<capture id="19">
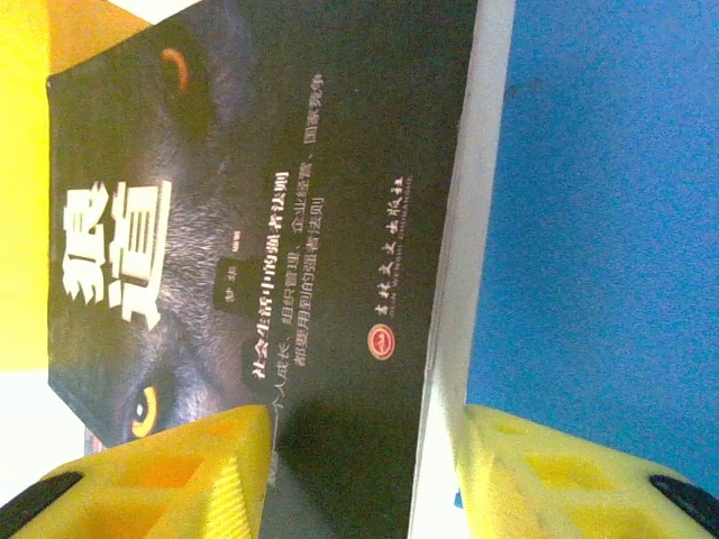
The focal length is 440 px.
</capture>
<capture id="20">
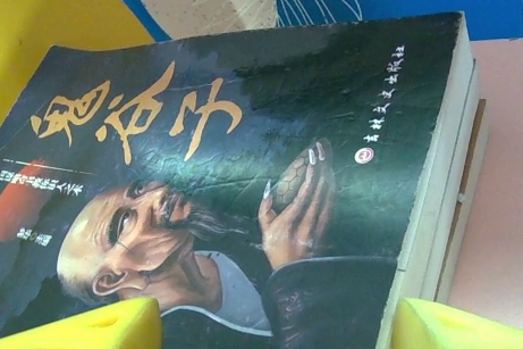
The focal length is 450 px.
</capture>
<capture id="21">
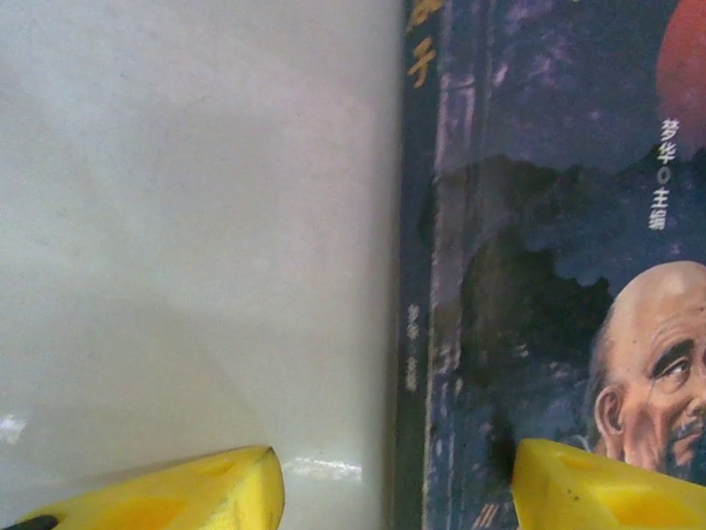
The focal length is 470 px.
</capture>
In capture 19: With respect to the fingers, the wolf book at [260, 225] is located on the left.
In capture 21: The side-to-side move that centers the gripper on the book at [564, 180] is 3 cm to the right.
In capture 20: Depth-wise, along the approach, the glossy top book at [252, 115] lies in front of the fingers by 7 cm.
